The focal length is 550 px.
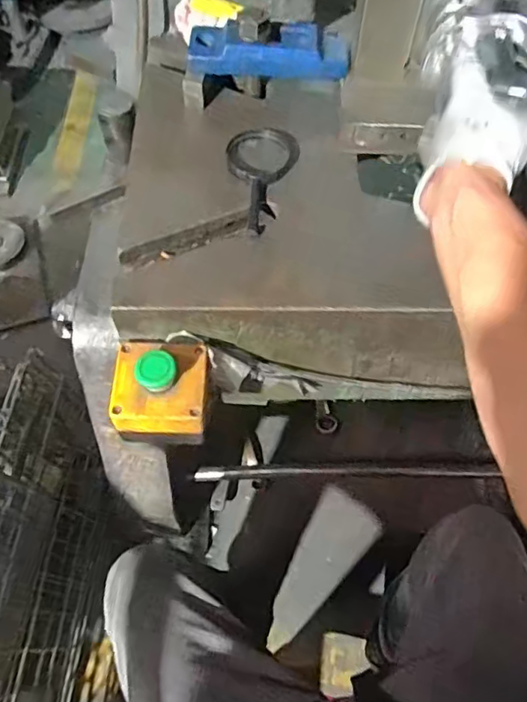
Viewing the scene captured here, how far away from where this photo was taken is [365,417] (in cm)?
117.2

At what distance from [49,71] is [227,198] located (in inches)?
60.65

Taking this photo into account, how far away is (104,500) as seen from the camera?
969mm

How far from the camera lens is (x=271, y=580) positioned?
3.505 ft

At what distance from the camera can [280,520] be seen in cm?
111.8

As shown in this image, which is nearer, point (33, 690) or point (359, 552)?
point (33, 690)

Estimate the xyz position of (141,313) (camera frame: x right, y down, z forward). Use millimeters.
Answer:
(-103, -32, 465)

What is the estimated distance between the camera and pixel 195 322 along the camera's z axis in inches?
18.84

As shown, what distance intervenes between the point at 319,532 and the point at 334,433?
208 millimetres

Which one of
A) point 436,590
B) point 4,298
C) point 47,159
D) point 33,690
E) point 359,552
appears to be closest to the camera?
point 436,590

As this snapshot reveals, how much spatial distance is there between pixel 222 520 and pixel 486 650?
665 mm

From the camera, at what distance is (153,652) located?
570 mm

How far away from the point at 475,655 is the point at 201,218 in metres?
0.493

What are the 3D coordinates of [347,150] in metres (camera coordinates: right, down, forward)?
(0.083, -0.198, 0.542)

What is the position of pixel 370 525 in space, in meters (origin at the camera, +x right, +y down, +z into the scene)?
(0.217, 0.354, 1.110)

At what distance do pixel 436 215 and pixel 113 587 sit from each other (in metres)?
0.536

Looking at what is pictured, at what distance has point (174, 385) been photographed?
463 mm

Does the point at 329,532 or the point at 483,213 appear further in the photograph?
the point at 329,532

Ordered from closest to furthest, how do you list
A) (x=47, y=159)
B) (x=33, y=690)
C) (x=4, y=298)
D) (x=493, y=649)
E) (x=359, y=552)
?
(x=493, y=649), (x=33, y=690), (x=359, y=552), (x=4, y=298), (x=47, y=159)

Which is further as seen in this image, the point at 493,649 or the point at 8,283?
the point at 8,283

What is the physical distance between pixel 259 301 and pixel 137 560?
36.1 centimetres

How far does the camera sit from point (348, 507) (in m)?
1.130

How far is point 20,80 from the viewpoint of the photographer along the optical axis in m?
1.677
